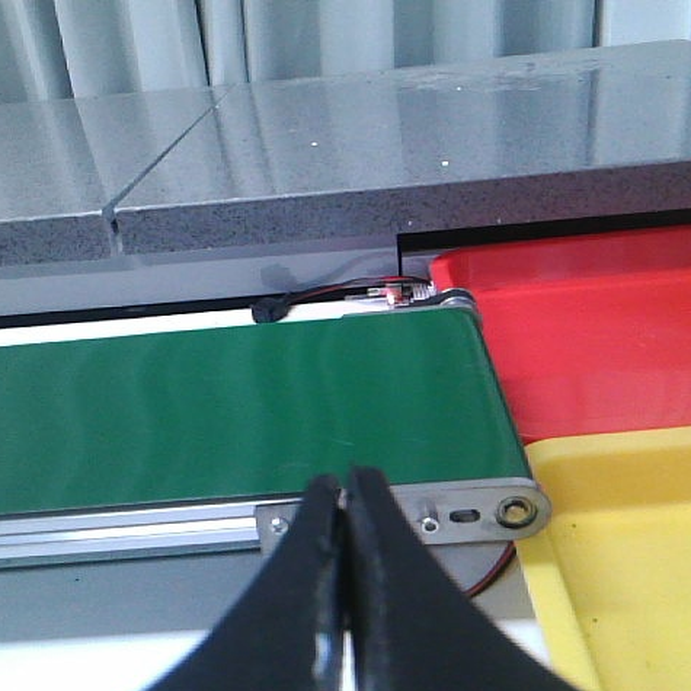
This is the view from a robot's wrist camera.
Compared with the jaws, is the yellow tray at (668,566) on the left or the right?
a: right
b: left
a
How far is it from the fingertips to the green conveyor belt at (250,410)?
a: 12.5 cm
b: 42.1 cm
c: 23.0 cm
d: 6.8 cm
c
Along the gripper's pointing direction, would the yellow tray at (668,566) lie beyond a 8 cm advance?
a: No
b: Yes
b
how about the yellow tray at (668,566), up or down from the gripper's centerline in the gripper cam?
a: up
b: down
b
